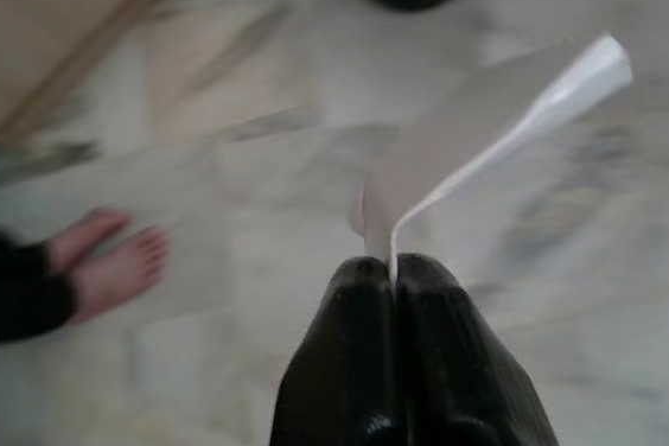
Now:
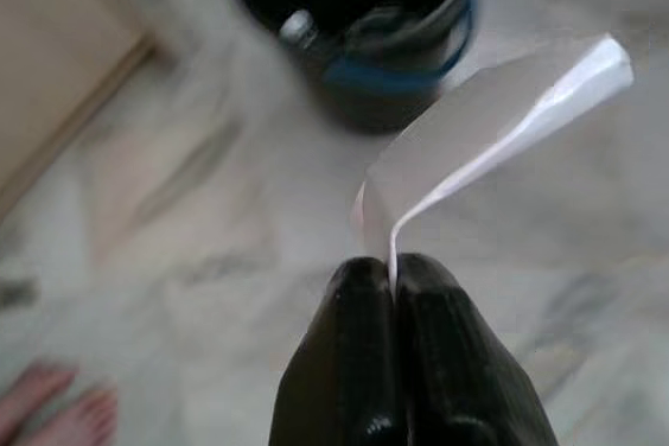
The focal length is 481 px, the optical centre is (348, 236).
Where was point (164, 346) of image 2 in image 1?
[213, 195]
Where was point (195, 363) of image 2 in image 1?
[241, 209]
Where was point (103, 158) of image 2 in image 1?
[164, 34]
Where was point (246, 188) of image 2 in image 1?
[293, 58]
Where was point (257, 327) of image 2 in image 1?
[300, 177]
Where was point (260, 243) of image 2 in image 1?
[305, 105]
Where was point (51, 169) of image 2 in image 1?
[116, 44]
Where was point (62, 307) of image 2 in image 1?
[121, 162]
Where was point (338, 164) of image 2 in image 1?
[378, 39]
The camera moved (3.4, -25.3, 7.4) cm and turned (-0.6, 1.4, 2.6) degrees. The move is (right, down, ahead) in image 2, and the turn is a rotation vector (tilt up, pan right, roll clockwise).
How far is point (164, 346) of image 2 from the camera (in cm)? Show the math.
In image 1: (213, 195)
Lens distortion: small
Without the rotation = (213, 195) rotated by (0.6, -1.4, -2.6) degrees = (198, 196)
Shift in y = 196 - 346 = -150 px
Pixels from centre = 196 - 236 = -40 px
Depth = (focal length * move down - pixels from centre * move ahead) / shift = (481 * (-25.3) - (-40) * 7.4) / (-150) = (-12169.3 - (-296)) / (-150) = -11873.3 / (-150) = 79.2 cm
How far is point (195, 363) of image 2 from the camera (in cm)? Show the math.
In image 1: (241, 209)
Lens distortion: small
Without the rotation = (241, 209) rotated by (0.6, -1.4, -2.6) degrees = (227, 209)
Shift in y = 209 - 363 = -154 px
Pixels from centre = 209 - 236 = -27 px
Depth = (focal length * move down - pixels from centre * move ahead) / shift = (481 * (-25.3) - (-27) * 7.4) / (-154) = (-12169.3 - (-199.8)) / (-154) = -11969.5 / (-154) = 77.7 cm
